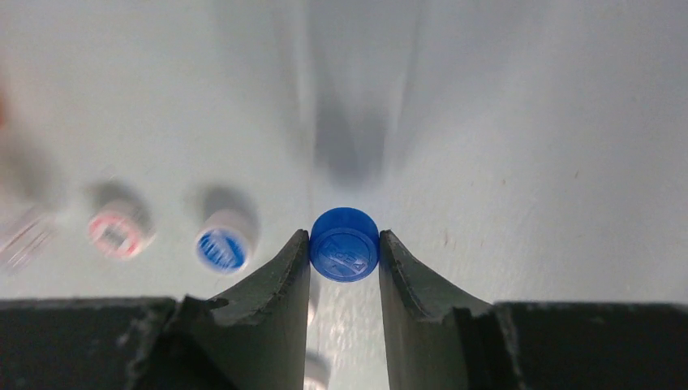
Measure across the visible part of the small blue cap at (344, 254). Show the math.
True size ≈ 3.1 cm
Opposite edges: (344, 207), (344, 282)
Size in the image = 282 - 207 = 75 px
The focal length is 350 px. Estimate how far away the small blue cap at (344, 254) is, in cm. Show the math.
Distance = focal length × true size / size in the image = 350 × 3.1 / 75 = 14.5 cm
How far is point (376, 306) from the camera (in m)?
0.20
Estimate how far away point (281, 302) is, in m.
0.09
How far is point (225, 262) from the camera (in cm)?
17.5
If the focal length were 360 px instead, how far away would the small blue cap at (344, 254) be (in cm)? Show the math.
Distance = focal length × true size / size in the image = 360 × 3.1 / 75 = 14.9 cm
